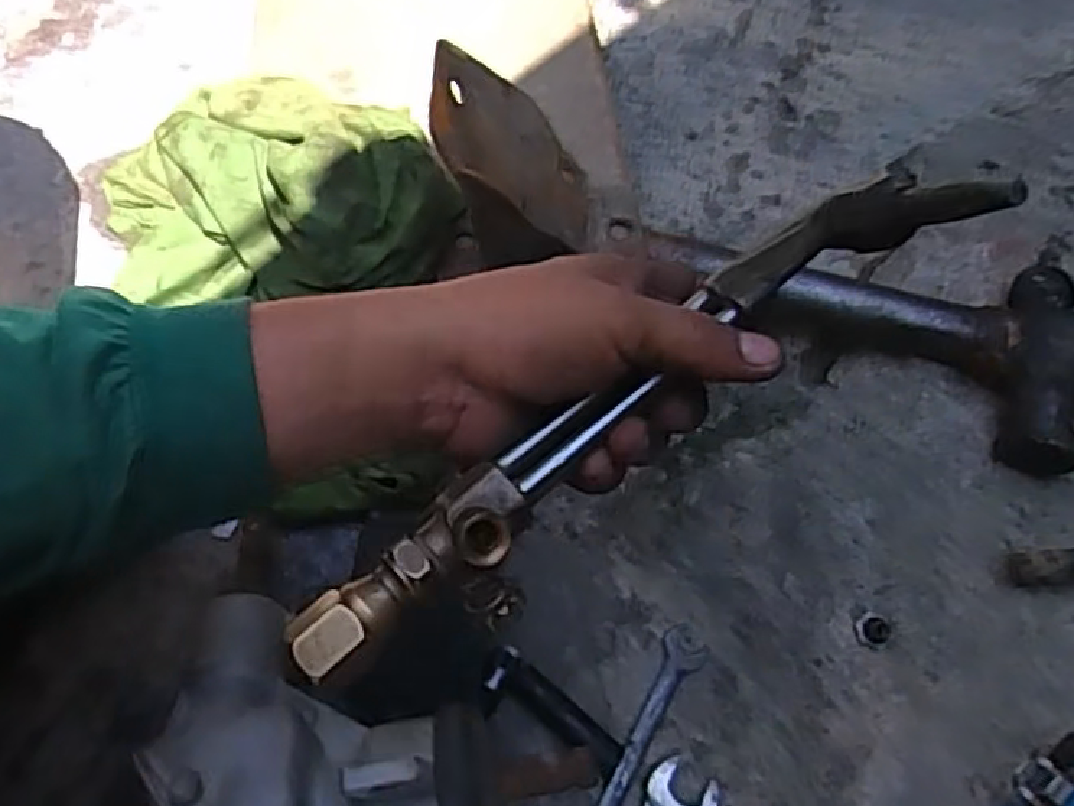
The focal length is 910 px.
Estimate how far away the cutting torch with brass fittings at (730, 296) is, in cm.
30.7
